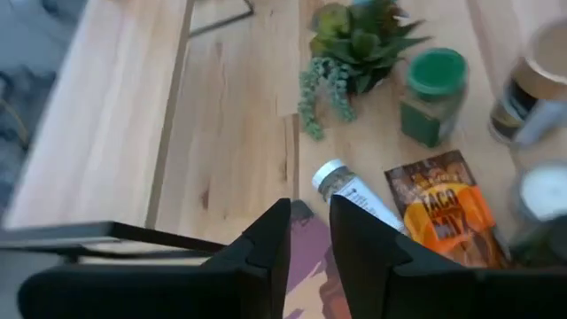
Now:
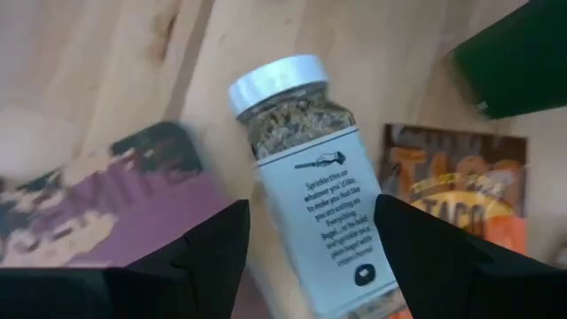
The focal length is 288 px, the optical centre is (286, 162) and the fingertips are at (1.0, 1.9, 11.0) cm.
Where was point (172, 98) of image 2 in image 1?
[294, 193]
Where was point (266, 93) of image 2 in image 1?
[323, 177]
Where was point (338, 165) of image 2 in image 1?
[355, 193]
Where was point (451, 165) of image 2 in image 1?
[425, 175]
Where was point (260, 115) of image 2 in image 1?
[323, 187]
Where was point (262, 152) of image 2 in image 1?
[328, 200]
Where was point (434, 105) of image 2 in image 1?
[407, 153]
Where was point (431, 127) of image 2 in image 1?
[408, 163]
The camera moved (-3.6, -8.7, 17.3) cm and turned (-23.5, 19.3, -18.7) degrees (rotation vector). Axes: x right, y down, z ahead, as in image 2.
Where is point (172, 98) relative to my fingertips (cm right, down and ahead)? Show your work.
In image 1: (294, 193)
Lens distortion: small
Corrected for the turn = (294, 193) rotated by (23.5, -19.3, 18.7) degrees = (202, 55)
Shift in y = 55 - 98 = -43 px
Pixels from centre = 55 - 162 = -107 px
Depth = (focal length * move down - pixels from centre * move ahead) / shift = (288 * (-8.7) - (-107) * 17.3) / (-43) = (-2505.6 - (-1851.1)) / (-43) = -654.5 / (-43) = 15.2 cm
Right of the camera = (x - centre x) * depth / focal length = (172 - 286) * 15.2 / 288 = -6.0 cm
Down from the camera = (y - centre y) * depth / focal length = (98 - 162) * 15.2 / 288 = -3.4 cm
Offset = (right, down, depth) - fingertips = (-6.0, -3.4, 15.2) - (1.0, 1.9, 11.0) = (-7.0, -5.3, 4.2) cm
Would closing now pinch that exact spot? no
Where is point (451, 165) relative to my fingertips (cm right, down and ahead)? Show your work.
In image 1: (425, 175)
Lens distortion: small
Corrected for the turn = (425, 175) rotated by (23.5, -19.3, 18.7) degrees = (330, 85)
Shift in x = 330 - 451 = -121 px
Pixels from centre = 330 - 286 = 44 px
Depth = (focal length * move right - pixels from centre * move ahead) / shift = (288 * (-3.6) - 44 * 17.3) / (-121) = (-1036.8 - 761.2) / (-121) = -1798 / (-121) = 14.9 cm
Right of the camera = (x - centre x) * depth / focal length = (451 - 286) * 14.9 / 288 = 8.5 cm
Down from the camera = (y - centre y) * depth / focal length = (165 - 162) * 14.9 / 288 = 0.2 cm
Offset = (right, down, depth) - fingertips = (8.5, 0.2, 14.9) - (1.0, 1.9, 11.0) = (7.5, -1.7, 3.9) cm
Would closing now pinch that exact spot? no
